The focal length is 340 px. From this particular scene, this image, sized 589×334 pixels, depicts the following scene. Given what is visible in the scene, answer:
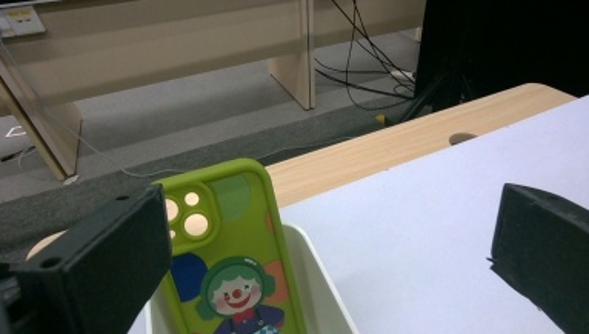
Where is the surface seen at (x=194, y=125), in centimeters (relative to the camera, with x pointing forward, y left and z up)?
(178.1, 52.7, 21.9)

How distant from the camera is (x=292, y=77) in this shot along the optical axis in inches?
73.12

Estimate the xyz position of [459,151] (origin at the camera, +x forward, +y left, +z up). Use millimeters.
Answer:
(415, -208, 19)

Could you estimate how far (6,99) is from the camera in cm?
119.9

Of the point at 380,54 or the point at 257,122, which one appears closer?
the point at 257,122

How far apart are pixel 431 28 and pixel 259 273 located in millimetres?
1324

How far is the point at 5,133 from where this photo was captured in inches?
70.93

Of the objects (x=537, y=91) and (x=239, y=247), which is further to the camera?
(x=537, y=91)

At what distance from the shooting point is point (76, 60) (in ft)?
4.13

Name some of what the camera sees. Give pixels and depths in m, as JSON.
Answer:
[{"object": "green phone case", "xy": [228, 270], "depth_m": 0.201}]

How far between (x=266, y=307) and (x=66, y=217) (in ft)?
4.60

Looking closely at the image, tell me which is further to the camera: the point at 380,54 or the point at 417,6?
the point at 380,54

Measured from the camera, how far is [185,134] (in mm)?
1715

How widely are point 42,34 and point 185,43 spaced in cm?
47.9

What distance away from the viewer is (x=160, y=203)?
0.279 ft

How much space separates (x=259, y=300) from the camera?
21.0 centimetres

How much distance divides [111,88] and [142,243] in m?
1.52

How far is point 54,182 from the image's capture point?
1477 mm
